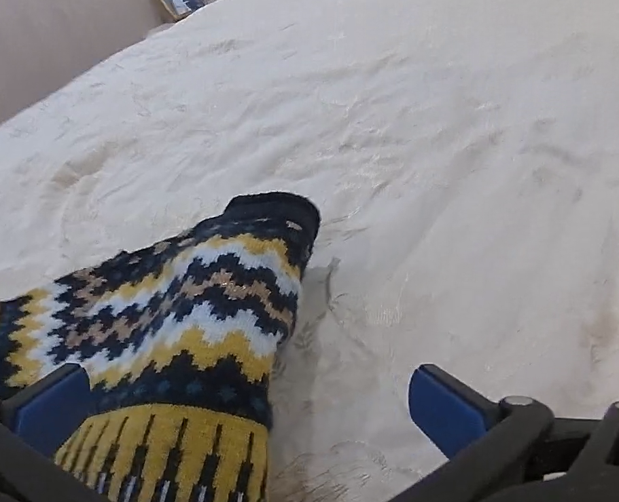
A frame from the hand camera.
Need the closer of the point at (x=570, y=459) and the point at (x=507, y=169) to the camera. Answer in a sentence. -> Of the point at (x=570, y=459) and the point at (x=507, y=169), the camera is closer to the point at (x=570, y=459).
Need the closer of the point at (x=340, y=469) and the point at (x=325, y=305) to the camera. Answer in a sentence. -> Of the point at (x=340, y=469) and the point at (x=325, y=305), the camera is closer to the point at (x=340, y=469).
Need the closer of the point at (x=501, y=222) and the point at (x=57, y=195) to the camera. Answer in a sentence. -> Of the point at (x=501, y=222) and the point at (x=57, y=195), the camera is closer to the point at (x=501, y=222).
Range to the point at (x=497, y=325) in centimetres? Answer in a sentence. -> The point at (x=497, y=325) lies at roughly 23.0 centimeters from the camera.
how far apart the point at (x=57, y=195) and the point at (x=325, y=305)
(Unit: centimetres) Answer in a sentence. -> Measured in 3D, the distance from the point at (x=57, y=195) to the point at (x=325, y=305) is 34.1 centimeters.
